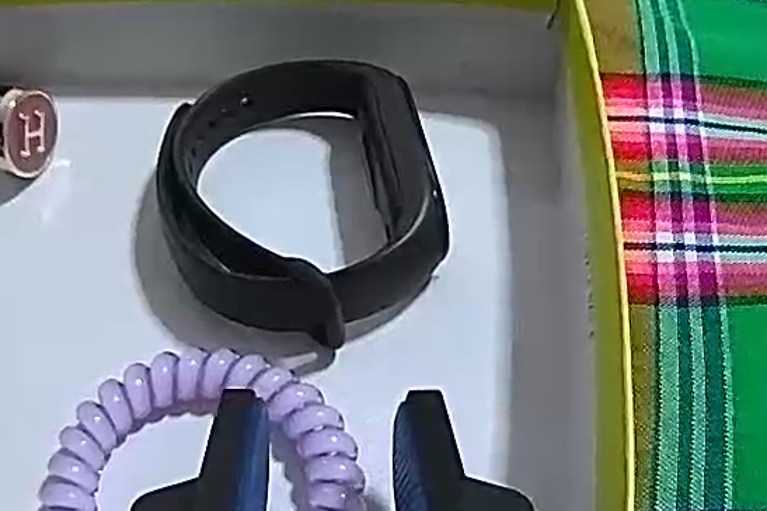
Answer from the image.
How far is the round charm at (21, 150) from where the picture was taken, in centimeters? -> 18.5 centimeters
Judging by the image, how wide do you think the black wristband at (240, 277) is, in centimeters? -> 5.0 centimeters
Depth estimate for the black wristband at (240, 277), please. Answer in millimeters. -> 150 millimeters
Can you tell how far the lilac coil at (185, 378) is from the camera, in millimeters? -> 148 millimeters
